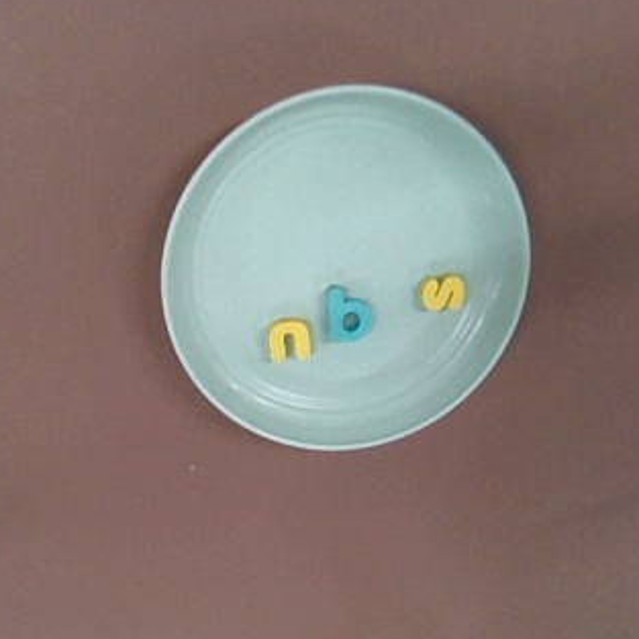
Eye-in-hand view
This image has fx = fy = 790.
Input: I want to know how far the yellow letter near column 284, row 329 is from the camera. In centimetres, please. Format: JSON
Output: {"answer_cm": 44.7}
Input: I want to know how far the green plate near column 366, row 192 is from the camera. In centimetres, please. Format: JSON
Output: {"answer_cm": 42.2}
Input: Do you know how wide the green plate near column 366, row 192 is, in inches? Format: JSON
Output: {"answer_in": 7.7}
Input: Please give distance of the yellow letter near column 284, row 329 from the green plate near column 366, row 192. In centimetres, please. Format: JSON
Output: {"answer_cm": 8.6}
